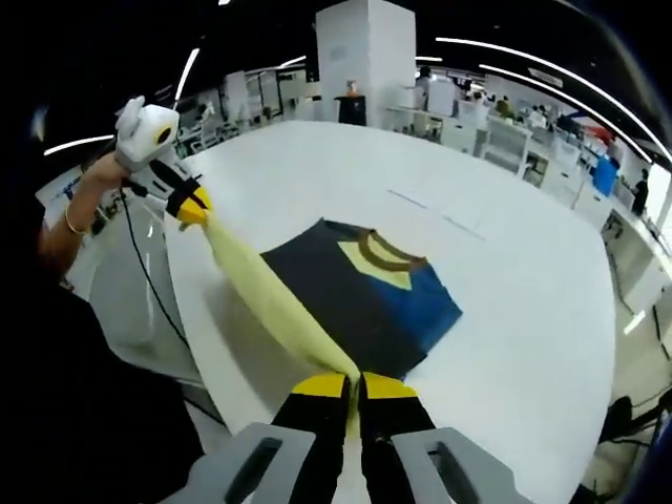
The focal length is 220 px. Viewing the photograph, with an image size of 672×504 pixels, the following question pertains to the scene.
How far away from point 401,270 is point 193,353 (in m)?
0.370

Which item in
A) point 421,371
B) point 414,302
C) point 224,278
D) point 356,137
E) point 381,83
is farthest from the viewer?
point 381,83

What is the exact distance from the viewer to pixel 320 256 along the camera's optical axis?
1.293ft

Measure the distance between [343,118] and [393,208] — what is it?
2.504m

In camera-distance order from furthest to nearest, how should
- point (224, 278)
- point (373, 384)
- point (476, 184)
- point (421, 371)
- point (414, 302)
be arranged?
point (476, 184) > point (224, 278) > point (414, 302) > point (421, 371) > point (373, 384)

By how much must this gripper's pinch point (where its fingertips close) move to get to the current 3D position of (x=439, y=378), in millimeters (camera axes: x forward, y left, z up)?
(119, -105, -83)

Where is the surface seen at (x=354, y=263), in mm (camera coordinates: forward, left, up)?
(381, -9, 14)

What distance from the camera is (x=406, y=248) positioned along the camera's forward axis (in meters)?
0.409

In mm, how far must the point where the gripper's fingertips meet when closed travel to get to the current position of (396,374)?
145

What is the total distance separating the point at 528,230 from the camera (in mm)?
450

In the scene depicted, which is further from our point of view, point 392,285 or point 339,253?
point 339,253

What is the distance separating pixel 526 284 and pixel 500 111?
19.982 feet

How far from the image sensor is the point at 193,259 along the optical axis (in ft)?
1.372

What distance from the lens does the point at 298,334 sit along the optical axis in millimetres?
134

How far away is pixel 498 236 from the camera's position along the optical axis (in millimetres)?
431

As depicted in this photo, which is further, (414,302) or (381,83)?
(381,83)

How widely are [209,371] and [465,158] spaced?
1106 millimetres

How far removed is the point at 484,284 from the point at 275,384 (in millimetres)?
370

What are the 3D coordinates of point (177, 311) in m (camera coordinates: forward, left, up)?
(0.340, 0.338, -0.079)

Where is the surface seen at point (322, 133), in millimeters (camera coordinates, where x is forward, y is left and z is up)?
(1079, 147, 774)

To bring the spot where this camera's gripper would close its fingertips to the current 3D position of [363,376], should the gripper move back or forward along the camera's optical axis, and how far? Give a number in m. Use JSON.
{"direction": "back", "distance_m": 0.021}

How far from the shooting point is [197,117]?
10.932 ft

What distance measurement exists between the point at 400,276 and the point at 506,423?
0.936 ft

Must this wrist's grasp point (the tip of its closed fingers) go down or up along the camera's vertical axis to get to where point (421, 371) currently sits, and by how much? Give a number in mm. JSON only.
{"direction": "down", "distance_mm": 73}

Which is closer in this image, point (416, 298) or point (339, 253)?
point (416, 298)

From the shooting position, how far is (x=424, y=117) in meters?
2.157

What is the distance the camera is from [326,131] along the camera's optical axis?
3.648 feet
